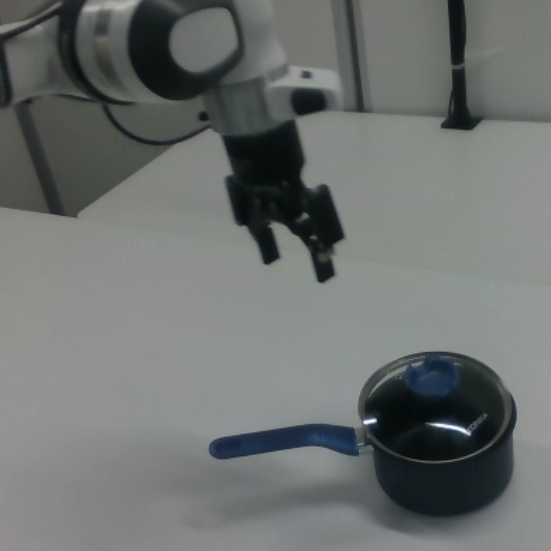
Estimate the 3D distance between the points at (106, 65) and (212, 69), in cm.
8.6
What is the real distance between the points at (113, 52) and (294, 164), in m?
0.207
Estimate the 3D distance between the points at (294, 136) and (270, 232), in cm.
13.8
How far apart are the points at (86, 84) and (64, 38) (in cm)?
4.1
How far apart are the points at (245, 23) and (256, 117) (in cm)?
8.4
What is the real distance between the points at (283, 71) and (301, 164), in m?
0.093
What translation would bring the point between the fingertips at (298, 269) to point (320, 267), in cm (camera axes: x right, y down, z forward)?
2.4, 0.0, -4.7
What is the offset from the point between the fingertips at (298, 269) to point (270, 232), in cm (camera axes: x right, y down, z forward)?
-3.2, -4.1, 1.9
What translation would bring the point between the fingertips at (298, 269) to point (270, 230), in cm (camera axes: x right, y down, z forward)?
-3.2, -4.2, 1.9
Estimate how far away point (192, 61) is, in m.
0.700
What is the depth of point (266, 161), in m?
0.815
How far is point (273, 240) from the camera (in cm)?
93.7
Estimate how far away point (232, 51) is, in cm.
72.6
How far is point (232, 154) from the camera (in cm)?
82.3
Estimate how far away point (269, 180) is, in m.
0.824
